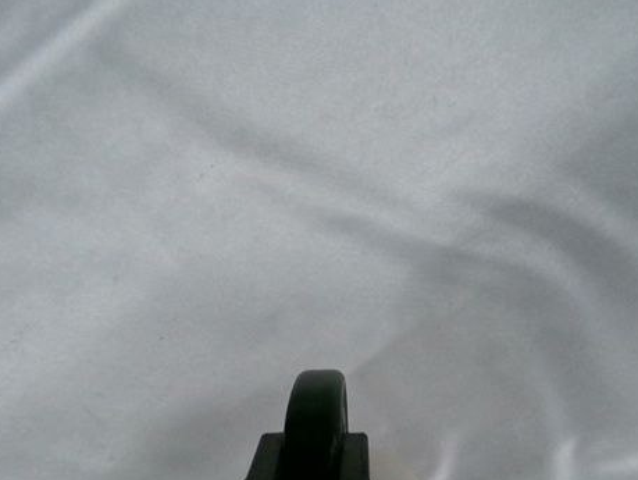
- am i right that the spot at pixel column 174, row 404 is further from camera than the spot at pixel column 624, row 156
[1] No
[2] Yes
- [2] Yes
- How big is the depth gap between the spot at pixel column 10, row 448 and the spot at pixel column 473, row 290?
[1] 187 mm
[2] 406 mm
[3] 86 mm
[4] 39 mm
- [4] 39 mm
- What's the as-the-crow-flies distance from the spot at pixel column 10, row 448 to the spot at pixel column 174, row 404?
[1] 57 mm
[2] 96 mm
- [2] 96 mm
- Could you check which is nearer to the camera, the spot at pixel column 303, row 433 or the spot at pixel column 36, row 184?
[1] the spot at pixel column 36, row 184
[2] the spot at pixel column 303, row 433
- [2] the spot at pixel column 303, row 433
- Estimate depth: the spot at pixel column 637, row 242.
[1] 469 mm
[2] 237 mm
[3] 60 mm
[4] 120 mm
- [2] 237 mm
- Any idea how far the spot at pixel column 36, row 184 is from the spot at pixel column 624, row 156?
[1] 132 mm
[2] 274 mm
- [2] 274 mm
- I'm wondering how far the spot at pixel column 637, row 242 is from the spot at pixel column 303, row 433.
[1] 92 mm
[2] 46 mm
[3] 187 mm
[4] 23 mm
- [3] 187 mm
